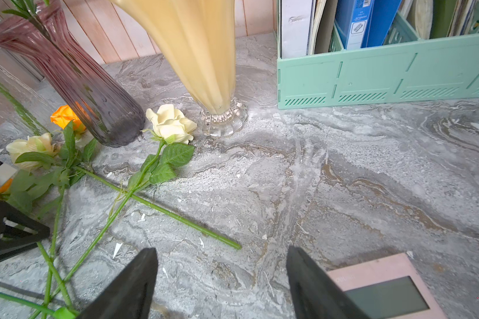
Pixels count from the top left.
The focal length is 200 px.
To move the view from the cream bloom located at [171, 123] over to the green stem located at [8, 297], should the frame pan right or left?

left

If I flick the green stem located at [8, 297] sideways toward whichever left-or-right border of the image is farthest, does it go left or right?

right

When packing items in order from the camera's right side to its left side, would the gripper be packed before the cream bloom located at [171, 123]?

yes

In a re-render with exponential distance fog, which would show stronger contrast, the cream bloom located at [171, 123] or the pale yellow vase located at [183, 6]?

the pale yellow vase

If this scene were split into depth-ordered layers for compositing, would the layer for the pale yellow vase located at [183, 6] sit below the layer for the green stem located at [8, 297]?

no

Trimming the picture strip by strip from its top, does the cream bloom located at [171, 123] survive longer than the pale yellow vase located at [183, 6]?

yes

